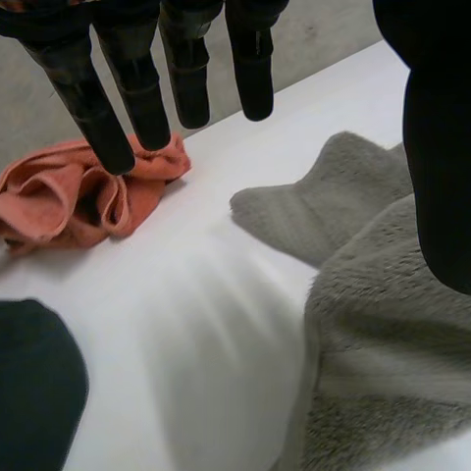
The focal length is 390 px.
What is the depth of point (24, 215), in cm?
38.1
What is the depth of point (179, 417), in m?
0.212
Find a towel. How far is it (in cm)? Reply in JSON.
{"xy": [54, 200], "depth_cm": 39.1}
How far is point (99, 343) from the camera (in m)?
0.287
